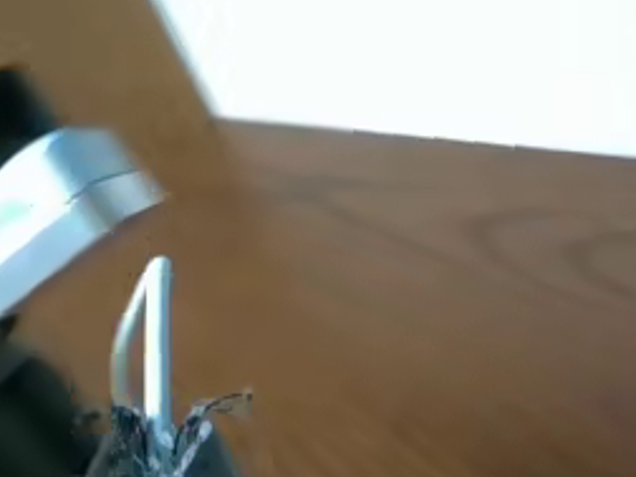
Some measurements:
Work out whether point (x=215, y=306) or point (x=188, y=79) is the more distant one. Tell me briefly. point (x=188, y=79)
Camera distance of point (x=566, y=445)? Tell me briefly. Close to 0.458 m.
What depth would a depth sensor at the camera report for point (x=417, y=273)? Tell me briefly. The camera is 0.628 m from point (x=417, y=273).
